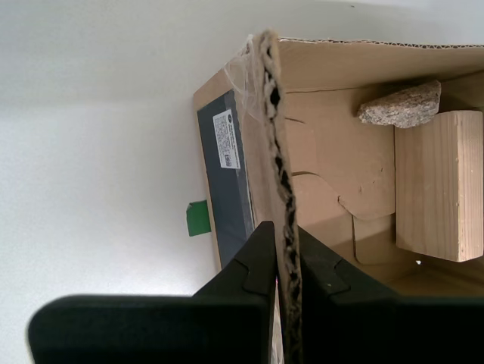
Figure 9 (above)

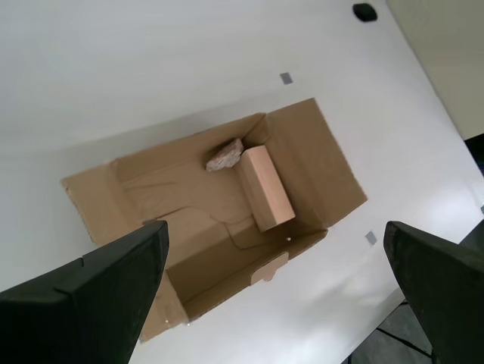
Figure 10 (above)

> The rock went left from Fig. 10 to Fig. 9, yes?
no
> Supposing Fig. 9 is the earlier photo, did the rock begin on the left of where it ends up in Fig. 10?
no
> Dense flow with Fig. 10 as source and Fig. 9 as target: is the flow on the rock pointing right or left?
right
